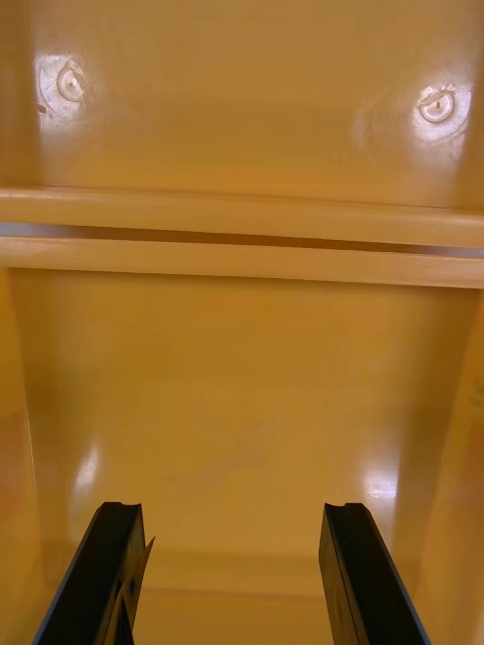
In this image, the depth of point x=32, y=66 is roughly 22.1 centimeters.
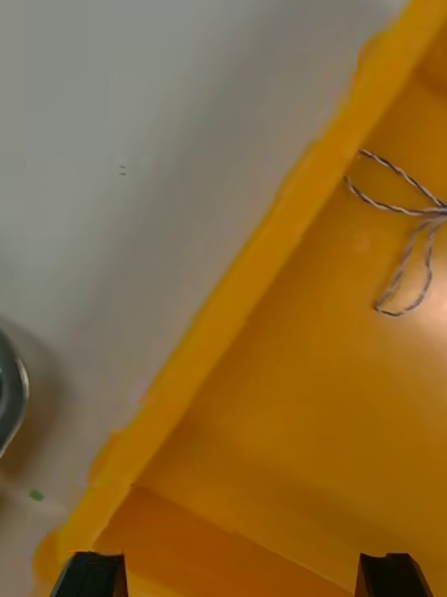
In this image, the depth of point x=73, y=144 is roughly 25.0 centimeters.
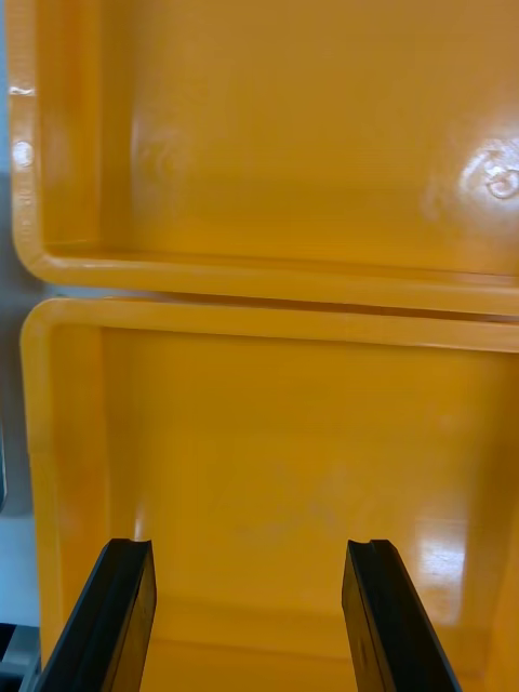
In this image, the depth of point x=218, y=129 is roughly 26.5 centimeters.
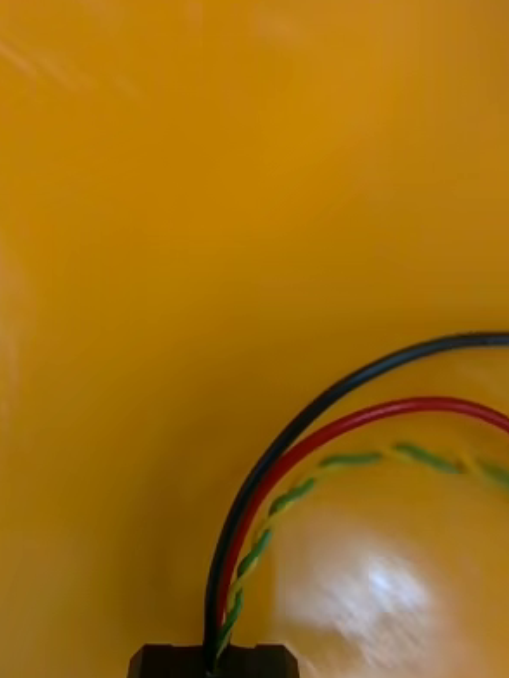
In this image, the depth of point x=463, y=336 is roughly 9.7 centimeters.
